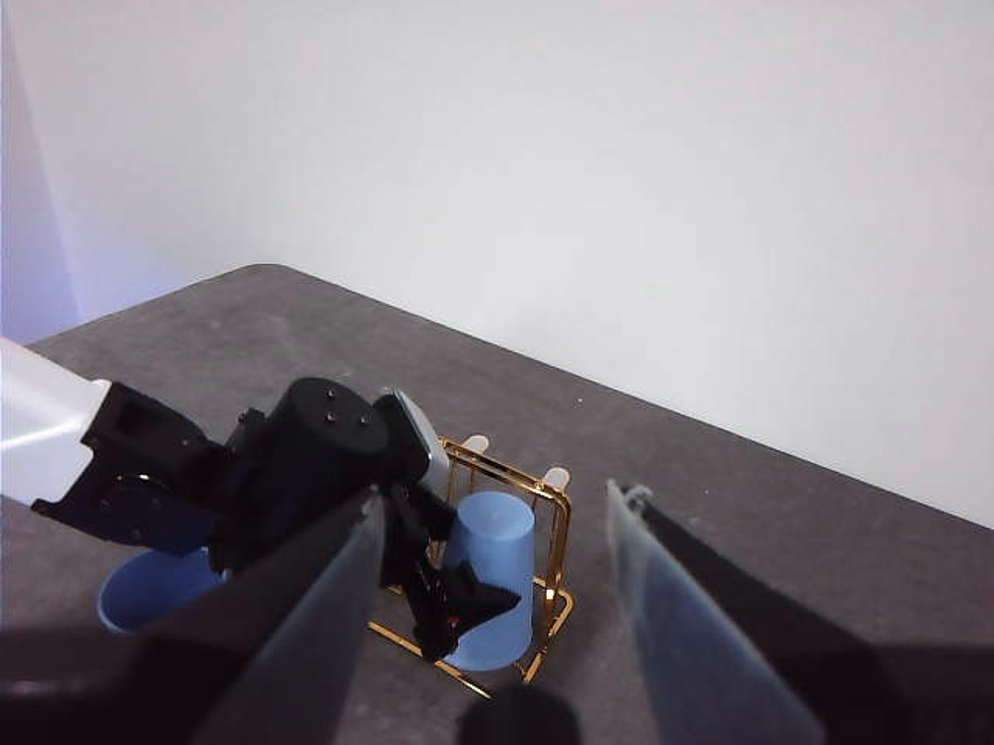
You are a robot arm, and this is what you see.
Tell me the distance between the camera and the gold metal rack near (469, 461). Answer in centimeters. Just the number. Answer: 55.9
